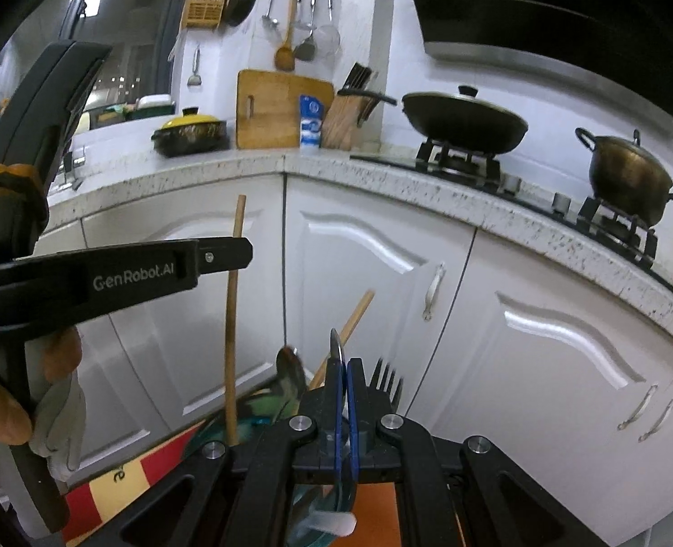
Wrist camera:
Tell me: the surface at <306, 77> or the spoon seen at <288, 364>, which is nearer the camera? the spoon seen at <288, 364>
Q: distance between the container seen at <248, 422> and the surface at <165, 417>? around 67.5 cm
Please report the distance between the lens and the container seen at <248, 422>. around 17.5 cm
